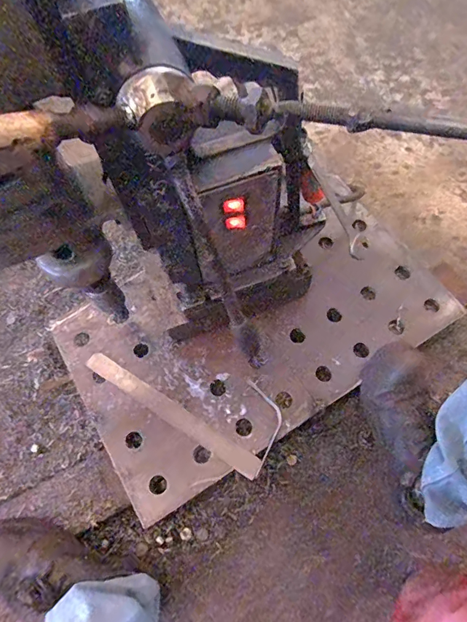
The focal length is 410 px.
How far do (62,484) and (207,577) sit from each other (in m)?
0.267

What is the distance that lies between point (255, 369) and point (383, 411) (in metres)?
0.209

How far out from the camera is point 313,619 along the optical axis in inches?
23.72

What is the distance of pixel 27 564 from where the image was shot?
1.825 feet

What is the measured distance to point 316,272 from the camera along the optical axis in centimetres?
71.5

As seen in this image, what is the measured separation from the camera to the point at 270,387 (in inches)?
25.23

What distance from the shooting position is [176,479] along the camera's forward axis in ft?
1.962

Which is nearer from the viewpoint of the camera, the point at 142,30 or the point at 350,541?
the point at 142,30

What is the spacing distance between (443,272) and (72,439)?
78.4cm

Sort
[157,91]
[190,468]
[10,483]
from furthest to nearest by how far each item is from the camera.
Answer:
[10,483]
[190,468]
[157,91]

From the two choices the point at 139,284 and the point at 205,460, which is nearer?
the point at 205,460

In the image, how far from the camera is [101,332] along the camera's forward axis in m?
0.698

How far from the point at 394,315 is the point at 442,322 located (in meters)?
0.079

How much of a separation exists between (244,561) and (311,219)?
1.771 feet

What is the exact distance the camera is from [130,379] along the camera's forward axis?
0.655 metres

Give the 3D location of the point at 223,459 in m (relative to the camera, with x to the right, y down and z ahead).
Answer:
(-0.015, 0.219, 0.600)

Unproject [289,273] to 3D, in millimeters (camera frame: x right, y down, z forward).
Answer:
(84, -57, 612)

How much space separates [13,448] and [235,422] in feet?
1.326

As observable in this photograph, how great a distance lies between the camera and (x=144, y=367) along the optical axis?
67.4cm

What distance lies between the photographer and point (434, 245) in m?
0.862

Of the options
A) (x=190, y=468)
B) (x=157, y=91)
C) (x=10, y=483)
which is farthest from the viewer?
(x=10, y=483)

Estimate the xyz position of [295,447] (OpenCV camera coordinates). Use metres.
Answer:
(0.105, 0.232, 0.694)
